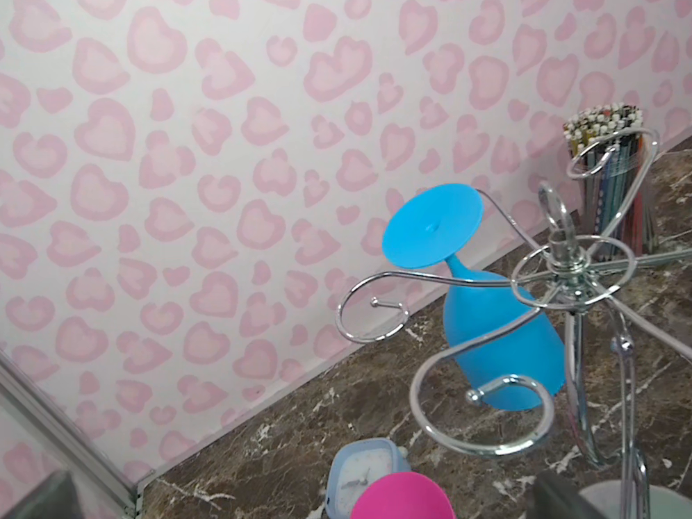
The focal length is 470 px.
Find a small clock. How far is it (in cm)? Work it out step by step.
Position in the image: (368, 458)
Edge pixels: (325, 508), (393, 442)
Size in the image = sqrt((393 - 325)^2 + (508 - 442)^2) = 95 px
True size: about 10.2 cm
Distance from the camera = focal length * true size / size in the image = 470 * 10.2 / 95 = 50.5 cm
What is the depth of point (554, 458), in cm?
48.4
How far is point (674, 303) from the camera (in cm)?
55.2
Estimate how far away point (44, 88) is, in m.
0.562
